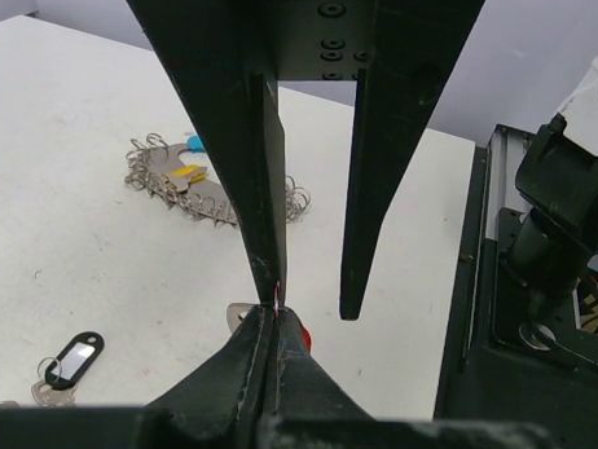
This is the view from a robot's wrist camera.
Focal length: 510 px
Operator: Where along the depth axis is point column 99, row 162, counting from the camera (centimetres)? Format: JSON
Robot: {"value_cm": 52}
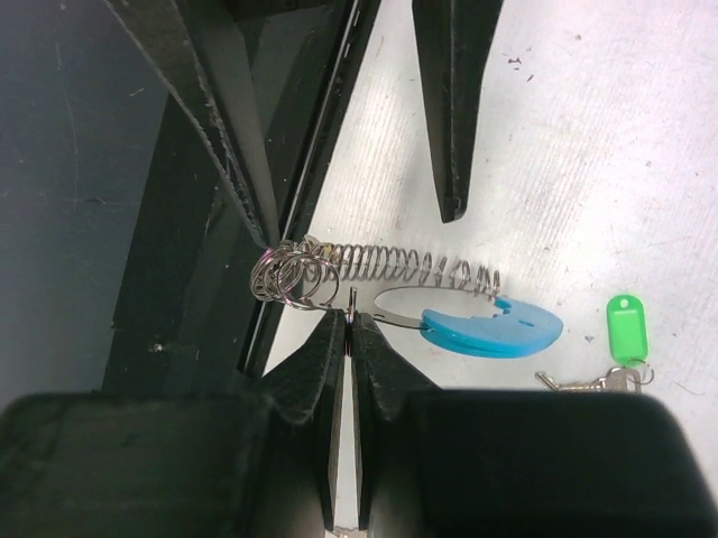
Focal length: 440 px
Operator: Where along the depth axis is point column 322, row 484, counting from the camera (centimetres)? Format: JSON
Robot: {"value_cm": 7}
